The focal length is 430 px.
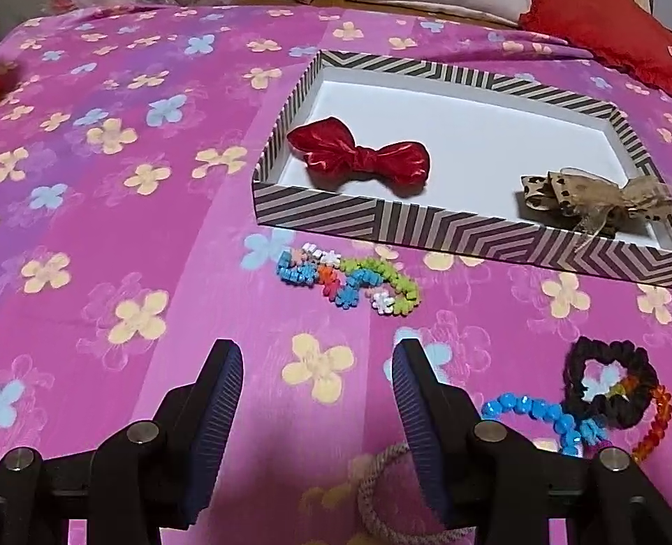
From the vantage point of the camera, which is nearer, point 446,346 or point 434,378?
point 434,378

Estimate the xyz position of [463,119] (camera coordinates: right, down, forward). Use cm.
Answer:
(12.3, -14.4, 38.0)

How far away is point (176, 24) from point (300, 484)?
661 millimetres

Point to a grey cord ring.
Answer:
(399, 505)

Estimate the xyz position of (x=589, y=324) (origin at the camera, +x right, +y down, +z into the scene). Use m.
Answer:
(0.162, 0.036, 0.240)

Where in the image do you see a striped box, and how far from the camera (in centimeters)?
[466, 236], 25.6 centimeters

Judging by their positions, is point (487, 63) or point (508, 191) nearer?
point (508, 191)

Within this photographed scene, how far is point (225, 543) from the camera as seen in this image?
15.9cm

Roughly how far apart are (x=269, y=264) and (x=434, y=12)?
0.76 metres

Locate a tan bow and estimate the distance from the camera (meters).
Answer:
(592, 199), 0.249 meters

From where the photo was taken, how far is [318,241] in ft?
0.90

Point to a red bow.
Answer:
(359, 158)

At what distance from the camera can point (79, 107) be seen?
393 millimetres

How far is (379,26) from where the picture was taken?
536 mm

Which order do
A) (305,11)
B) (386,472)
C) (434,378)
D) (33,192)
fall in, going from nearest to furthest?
1. (434,378)
2. (386,472)
3. (33,192)
4. (305,11)

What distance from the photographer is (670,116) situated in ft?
1.51

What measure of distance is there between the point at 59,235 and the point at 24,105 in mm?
288

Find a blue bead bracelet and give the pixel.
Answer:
(543, 418)

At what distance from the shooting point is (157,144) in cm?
34.2

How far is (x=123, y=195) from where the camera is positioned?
0.30m

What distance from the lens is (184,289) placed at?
24.6 cm

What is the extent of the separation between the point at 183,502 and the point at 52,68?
2.085 ft

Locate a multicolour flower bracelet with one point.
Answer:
[351,280]
